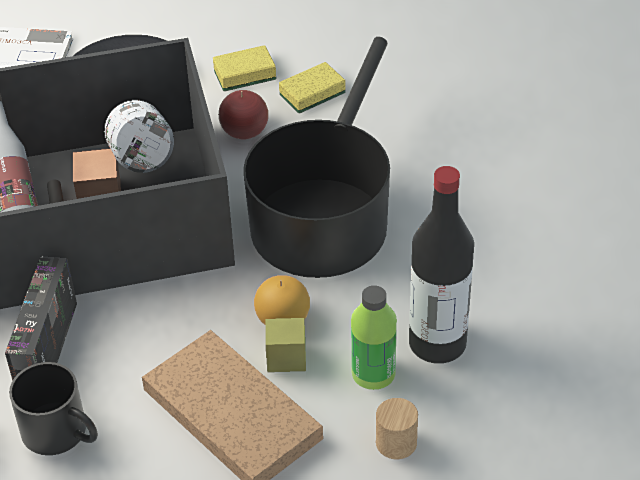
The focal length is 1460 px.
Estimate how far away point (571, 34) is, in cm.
236.0
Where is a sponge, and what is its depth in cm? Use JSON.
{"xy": [312, 87], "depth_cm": 224.1}
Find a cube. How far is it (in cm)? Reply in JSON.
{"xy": [95, 173], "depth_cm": 206.3}
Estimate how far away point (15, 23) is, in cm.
241.3
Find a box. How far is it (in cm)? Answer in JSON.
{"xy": [232, 408], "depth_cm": 181.3}
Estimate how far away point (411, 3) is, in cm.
242.7
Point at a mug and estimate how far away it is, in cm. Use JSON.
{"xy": [48, 395], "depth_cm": 184.4}
